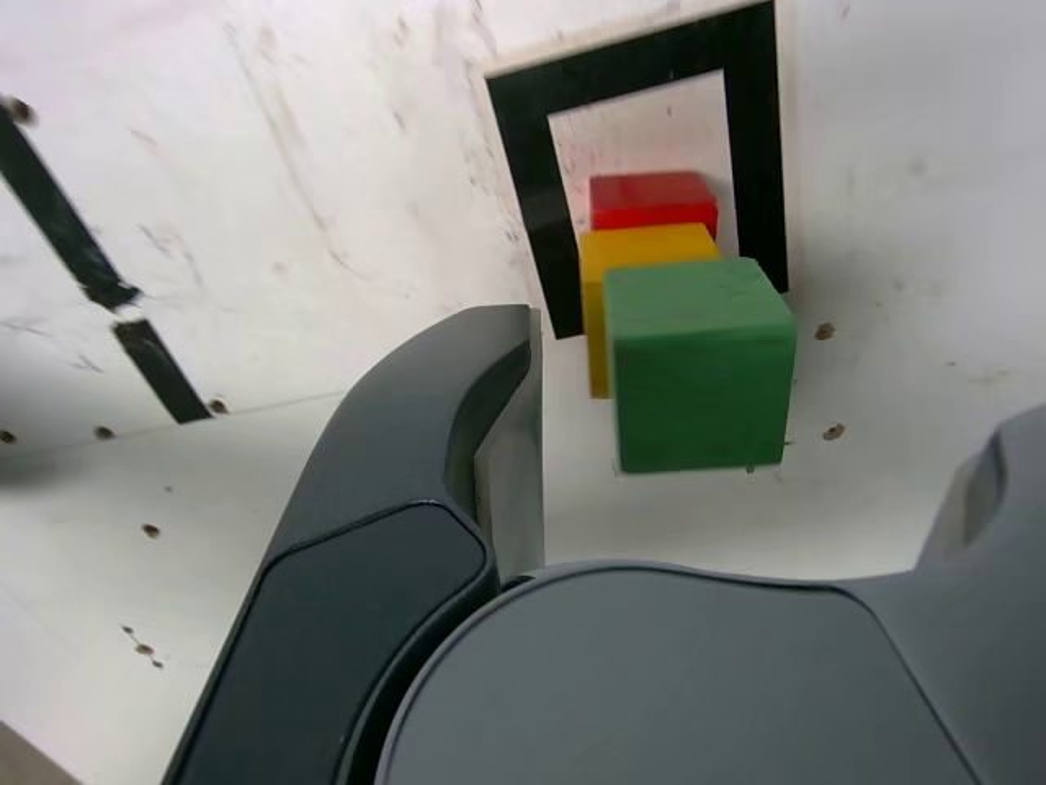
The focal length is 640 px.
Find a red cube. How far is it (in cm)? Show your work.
Pixel: (656, 197)
Opposite edges: (590, 205), (715, 205)
Apparent size = 715 − 590 = 125 px
Actual size ≈ 3.8 cm
Distance from the camera = focal length × actual size ÷ apparent size = 640 × 3.8 ÷ 125 = 19.5 cm
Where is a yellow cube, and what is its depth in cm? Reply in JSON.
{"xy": [677, 246], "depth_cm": 17.6}
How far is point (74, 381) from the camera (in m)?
0.298
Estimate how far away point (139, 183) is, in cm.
24.0
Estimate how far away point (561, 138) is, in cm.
22.1
